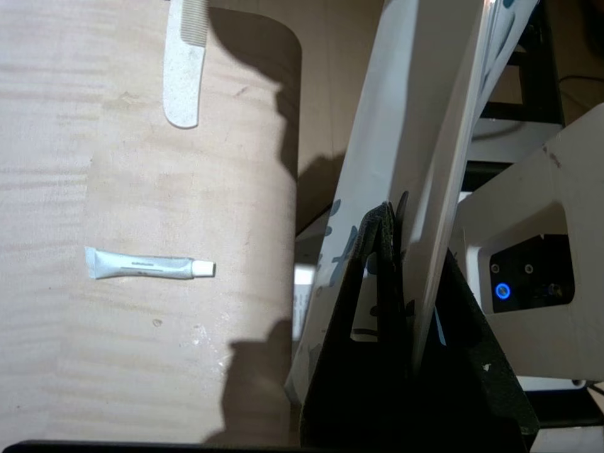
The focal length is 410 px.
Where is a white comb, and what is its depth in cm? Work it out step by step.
Position in the image: (188, 24)
Edge pixels: (164, 60), (202, 65)
Span in the image = sqrt((202 - 164)**2 + (65 - 60)**2) = 38 px
Physical span ~ 2.6 cm
Depth = focal length * physical span / span in the image = 410 * 2.6 / 38 = 28.1 cm
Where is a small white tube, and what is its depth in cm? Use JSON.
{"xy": [107, 265], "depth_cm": 24.0}
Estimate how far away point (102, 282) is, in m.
0.243
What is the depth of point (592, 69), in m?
1.436
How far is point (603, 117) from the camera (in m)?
0.204
